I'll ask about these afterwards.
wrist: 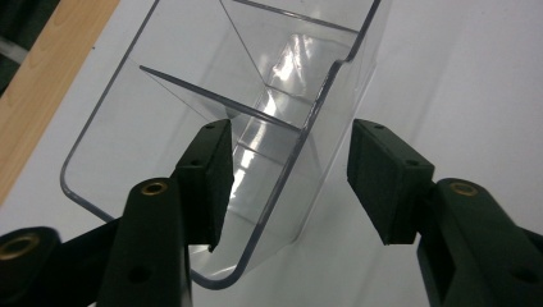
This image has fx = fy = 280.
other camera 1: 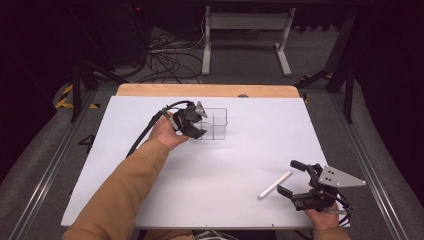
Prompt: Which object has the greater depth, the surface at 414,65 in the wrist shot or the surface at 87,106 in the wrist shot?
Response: the surface at 87,106 in the wrist shot

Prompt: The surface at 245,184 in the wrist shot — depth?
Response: 0.180 meters

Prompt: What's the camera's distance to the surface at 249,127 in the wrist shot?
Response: 0.187 meters

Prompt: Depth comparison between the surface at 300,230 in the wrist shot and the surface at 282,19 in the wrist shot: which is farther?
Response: the surface at 282,19 in the wrist shot

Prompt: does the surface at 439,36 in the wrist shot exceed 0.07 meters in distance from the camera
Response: yes

